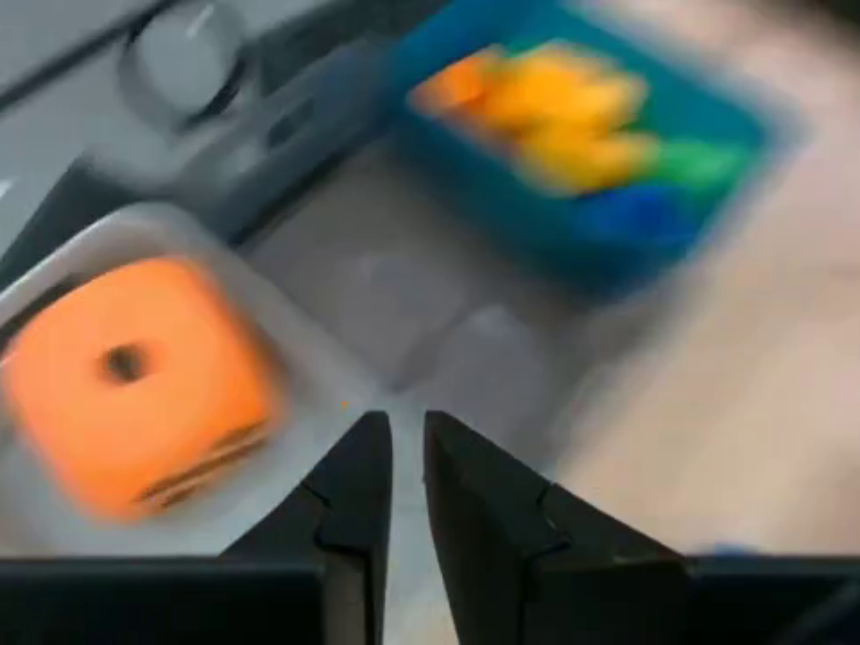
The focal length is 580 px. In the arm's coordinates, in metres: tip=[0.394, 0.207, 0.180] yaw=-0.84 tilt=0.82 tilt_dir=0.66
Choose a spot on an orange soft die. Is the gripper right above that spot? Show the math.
Orange soft die: at (137, 375)
Spot straight below the gripper: (340, 544)
Error right in the image ≈ -0.078 m
Error up in the image ≈ 0.045 m
Image right, in the arm's axes = (cos(yaw), sin(yaw)) = (cos(-0.84), sin(-0.84)) = (0.667, -0.745)
Image up, in the arm's axes = (-sin(yaw), cos(yaw)) = (0.745, 0.667)
Move = error right * image right + error up * image up = -0.078 * (0.667, -0.745) + 0.045 * (0.745, 0.667) = (-0.019, 0.088) m
New position = tip + move = (0.394, 0.207) + (-0.019, 0.088) = (0.375, 0.295) m
Distance to move = sqrt((-0.019)^2 + 0.088^2) = 0.090 m
Lined up (within 0.02 m)? 0.090 >= 0.02, so no
